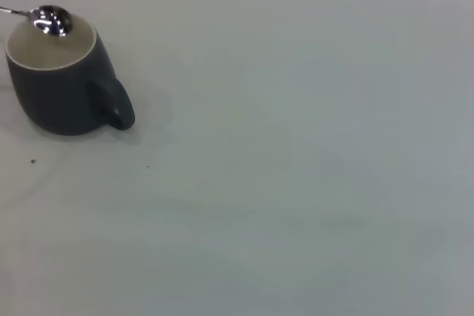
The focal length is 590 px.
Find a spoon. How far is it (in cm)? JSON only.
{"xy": [50, 19], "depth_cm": 55.0}
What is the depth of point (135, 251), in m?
0.534
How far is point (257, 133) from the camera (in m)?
0.609
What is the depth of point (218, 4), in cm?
71.0
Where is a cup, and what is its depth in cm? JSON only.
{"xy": [68, 87], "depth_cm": 53.7}
